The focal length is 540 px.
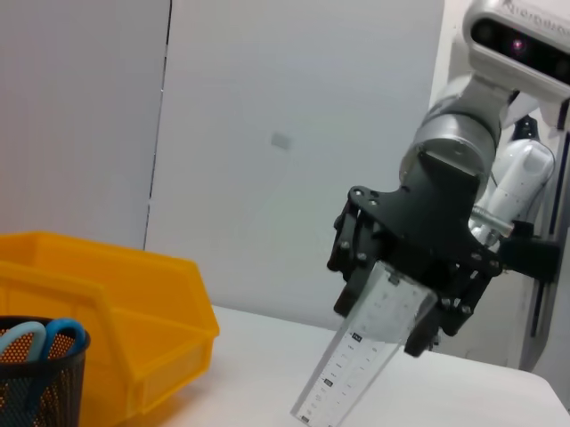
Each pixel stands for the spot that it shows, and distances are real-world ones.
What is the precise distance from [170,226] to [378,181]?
1.074ft

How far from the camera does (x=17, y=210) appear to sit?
0.586 meters

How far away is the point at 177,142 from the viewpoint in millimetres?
840

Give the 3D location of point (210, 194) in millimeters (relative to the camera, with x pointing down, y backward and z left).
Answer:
(-33, -836, 105)

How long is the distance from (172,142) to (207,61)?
13.4cm

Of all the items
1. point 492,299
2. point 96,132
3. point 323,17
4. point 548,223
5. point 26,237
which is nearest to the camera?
point 26,237

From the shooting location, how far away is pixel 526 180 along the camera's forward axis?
68.13 inches

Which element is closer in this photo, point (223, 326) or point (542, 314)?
point (223, 326)

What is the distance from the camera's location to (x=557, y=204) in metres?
1.828

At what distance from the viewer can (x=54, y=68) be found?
608 mm

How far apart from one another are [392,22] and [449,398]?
0.504 m

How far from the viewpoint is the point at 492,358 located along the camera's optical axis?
219.2 centimetres

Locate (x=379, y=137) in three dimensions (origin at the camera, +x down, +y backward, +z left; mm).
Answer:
(-113, -780, -145)

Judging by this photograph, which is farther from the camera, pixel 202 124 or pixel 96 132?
pixel 202 124

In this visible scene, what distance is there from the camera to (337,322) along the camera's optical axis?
810 millimetres

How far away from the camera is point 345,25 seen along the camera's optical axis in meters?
0.780

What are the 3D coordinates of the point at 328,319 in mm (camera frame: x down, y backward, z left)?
(156, -812, -74)

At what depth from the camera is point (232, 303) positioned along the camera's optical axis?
84.1cm

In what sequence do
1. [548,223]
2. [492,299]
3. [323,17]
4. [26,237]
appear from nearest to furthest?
1. [26,237]
2. [323,17]
3. [548,223]
4. [492,299]

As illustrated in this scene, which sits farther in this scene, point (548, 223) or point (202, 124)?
point (548, 223)

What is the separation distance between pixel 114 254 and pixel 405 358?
390 millimetres

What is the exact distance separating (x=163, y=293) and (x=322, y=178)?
35.4cm

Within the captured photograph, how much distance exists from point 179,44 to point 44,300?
1.746 feet
